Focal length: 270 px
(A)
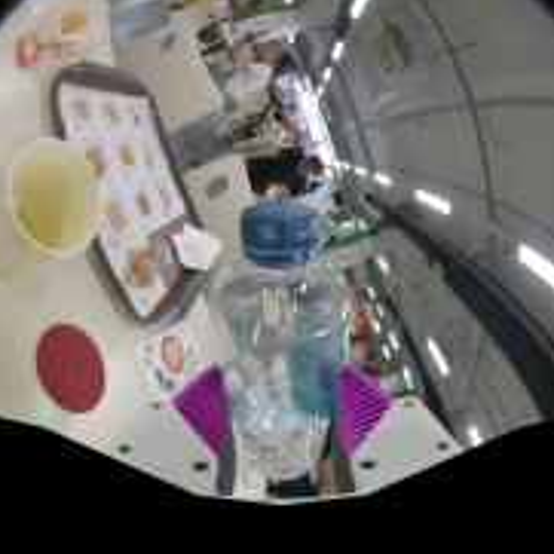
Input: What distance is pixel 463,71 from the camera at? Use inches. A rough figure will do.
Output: Depth: 76 inches.
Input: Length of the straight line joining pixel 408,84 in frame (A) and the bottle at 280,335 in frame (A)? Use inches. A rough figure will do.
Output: My estimate is 201 inches.
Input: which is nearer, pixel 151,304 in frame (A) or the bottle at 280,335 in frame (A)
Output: The bottle at 280,335 in frame (A), by the look of it.
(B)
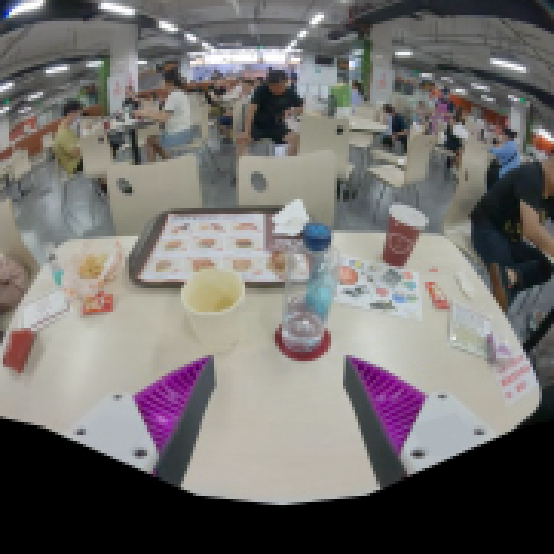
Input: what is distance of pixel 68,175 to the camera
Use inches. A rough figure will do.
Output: Approximately 74 inches.
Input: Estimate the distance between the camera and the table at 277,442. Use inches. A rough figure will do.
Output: Roughly 12 inches from the viewpoint.
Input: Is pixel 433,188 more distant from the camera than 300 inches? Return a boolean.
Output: False
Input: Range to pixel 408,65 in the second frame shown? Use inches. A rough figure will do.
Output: Estimated at 185 inches.
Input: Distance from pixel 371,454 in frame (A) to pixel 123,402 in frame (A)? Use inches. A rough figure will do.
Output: My estimate is 11 inches.
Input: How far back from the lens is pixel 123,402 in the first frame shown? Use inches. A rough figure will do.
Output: 10 inches, roughly.
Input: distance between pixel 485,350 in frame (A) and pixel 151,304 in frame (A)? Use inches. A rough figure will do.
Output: Roughly 205 inches.
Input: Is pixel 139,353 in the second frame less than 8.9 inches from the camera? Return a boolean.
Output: False
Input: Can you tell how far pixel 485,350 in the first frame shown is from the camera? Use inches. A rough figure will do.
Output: 139 inches or so.
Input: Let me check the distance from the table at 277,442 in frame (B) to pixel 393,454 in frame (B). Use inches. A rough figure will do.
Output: About 11 inches, straight-line.
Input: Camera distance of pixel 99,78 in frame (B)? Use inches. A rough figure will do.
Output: Somewhere near 152 inches.
